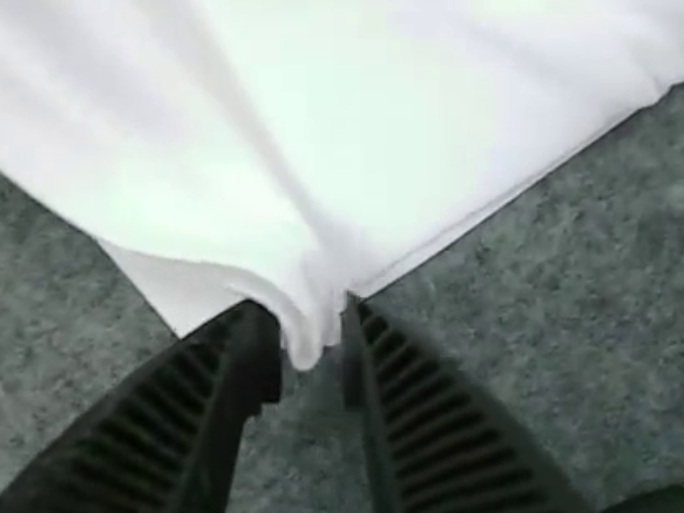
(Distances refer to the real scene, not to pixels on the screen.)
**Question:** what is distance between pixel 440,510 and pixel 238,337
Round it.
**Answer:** About 0.05 m.

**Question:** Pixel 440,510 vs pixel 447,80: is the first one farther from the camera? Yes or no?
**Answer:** No.

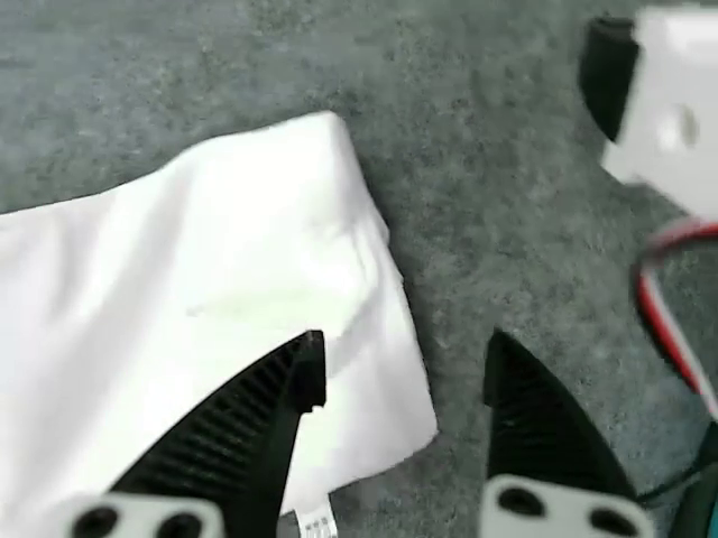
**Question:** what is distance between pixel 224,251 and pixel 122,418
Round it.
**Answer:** About 0.08 m.

